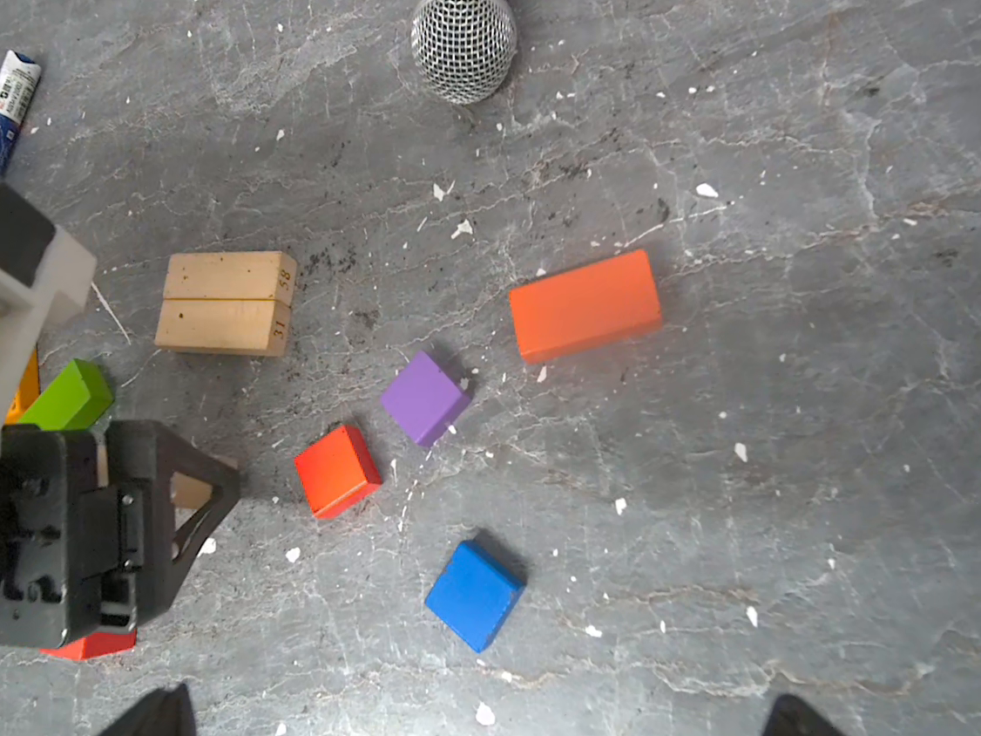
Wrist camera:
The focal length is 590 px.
Which direction should the purple cube at 426,399 be nudged, left or right, to bring it sideways toward the orange block at 583,309 in the picture? -> right
Which would a vertical shutter slit moving right-to-left across the frame expose last, the purple cube at 426,399 or the orange block at 583,309? -> the purple cube
If the robot must leave behind whichever item appears nearer the top of the photo, which of the microphone or the blue cube at 472,596 does it take? -> the blue cube
